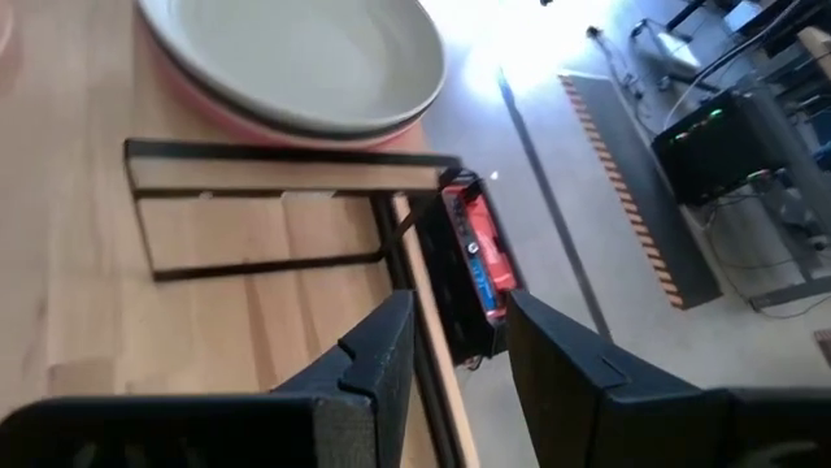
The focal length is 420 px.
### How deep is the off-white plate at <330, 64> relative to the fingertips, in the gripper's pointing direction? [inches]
Around 8.4 in forward.

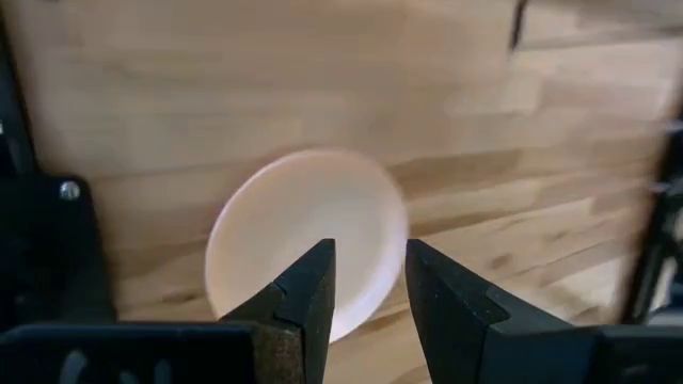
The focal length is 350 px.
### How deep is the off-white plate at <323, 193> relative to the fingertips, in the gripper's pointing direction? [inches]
Around 7.5 in forward.

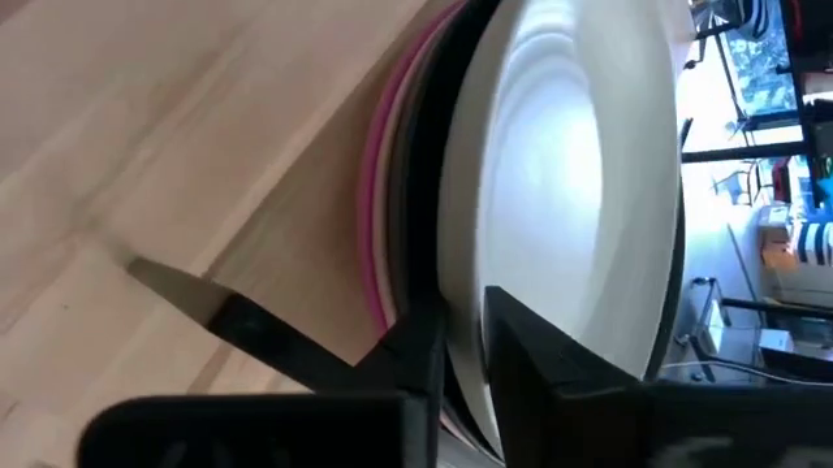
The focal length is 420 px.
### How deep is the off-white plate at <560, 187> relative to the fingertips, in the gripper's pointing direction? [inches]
Around 2.9 in forward.

